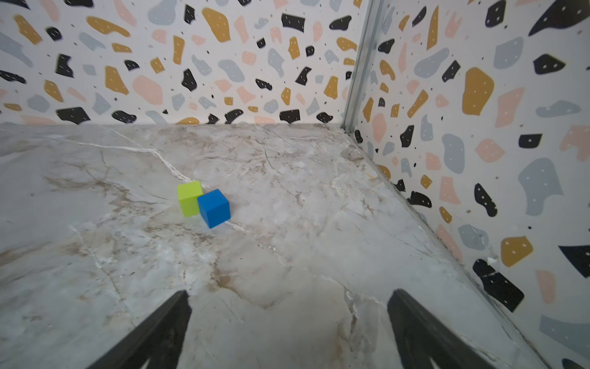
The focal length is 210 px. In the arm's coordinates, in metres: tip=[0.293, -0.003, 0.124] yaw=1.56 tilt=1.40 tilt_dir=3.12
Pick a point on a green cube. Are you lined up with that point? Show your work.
Green cube: pixel (190, 197)
Where the gripper would land if lowered vertically: below the image
Offset right in the image ≈ -0.119 m
Offset up in the image ≈ 0.155 m
Image right, in the arm's axes = (cos(yaw), sin(yaw)) = (cos(1.56), sin(1.56)) = (0.011, 1.000)
Image up, in the arm's axes = (-sin(yaw), cos(yaw)) = (-1.000, 0.011)
Move = offset right × image right + offset up × image up = -0.119 × (0.011, 1.000) + 0.155 × (-1.000, 0.011) = (-0.156, -0.117) m
Target = tip + move = (0.293, -0.003) + (-0.156, -0.117) = (0.137, -0.120) m
Length of the move = √((-0.156)² + (-0.117)²) = 0.195 m
Lined up (within 0.02 m)? 0.195 ≥ 0.02, so no
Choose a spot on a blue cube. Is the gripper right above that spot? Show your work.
Blue cube: pixel (214, 208)
Where the gripper would land if lowered vertically: below the image
Offset right in the image ≈ -0.085 m
Offset up in the image ≈ 0.139 m
Image right, in the arm's axes = (cos(yaw), sin(yaw)) = (cos(1.56), sin(1.56)) = (0.011, 1.000)
Image up, in the arm's axes = (-sin(yaw), cos(yaw)) = (-1.000, 0.011)
Move = offset right × image right + offset up × image up = -0.085 × (0.011, 1.000) + 0.139 × (-1.000, 0.011) = (-0.140, -0.083) m
Target = tip + move = (0.293, -0.003) + (-0.140, -0.083) = (0.153, -0.086) m
Length of the move = √((-0.140)² + (-0.083)²) = 0.163 m
Lined up (within 0.02 m)? 0.163 ≥ 0.02, so no
